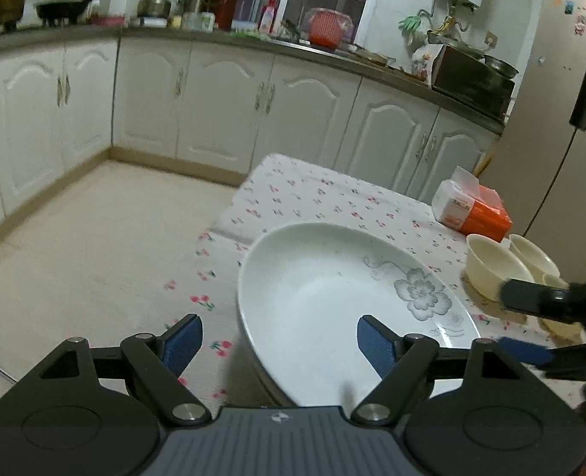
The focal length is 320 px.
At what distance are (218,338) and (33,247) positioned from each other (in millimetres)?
1074

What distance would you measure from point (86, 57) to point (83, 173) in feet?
1.774

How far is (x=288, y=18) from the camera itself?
1466mm

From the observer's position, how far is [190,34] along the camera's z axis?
1078 millimetres

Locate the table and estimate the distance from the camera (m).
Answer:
(334,196), 0.403 m

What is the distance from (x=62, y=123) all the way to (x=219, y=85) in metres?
0.679

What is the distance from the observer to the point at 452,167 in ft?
4.299

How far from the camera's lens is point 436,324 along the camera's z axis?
0.663 ft

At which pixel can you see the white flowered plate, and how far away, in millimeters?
(334, 297), 197 millimeters

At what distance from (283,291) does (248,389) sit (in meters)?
0.060

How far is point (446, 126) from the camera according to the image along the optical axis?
121.9 centimetres

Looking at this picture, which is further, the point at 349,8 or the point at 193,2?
the point at 349,8

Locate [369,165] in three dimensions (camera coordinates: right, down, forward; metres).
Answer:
(0.341, -0.322, 1.354)

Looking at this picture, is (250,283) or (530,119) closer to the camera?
(250,283)

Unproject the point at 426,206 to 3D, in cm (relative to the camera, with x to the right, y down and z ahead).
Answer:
(21.9, -5.3, 48.1)

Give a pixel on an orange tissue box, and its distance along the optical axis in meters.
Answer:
[472,206], 0.404 meters

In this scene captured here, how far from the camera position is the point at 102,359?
0.078 m

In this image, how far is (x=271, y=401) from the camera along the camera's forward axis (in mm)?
152

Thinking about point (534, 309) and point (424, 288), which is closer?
point (534, 309)

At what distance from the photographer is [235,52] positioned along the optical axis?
112.3 centimetres
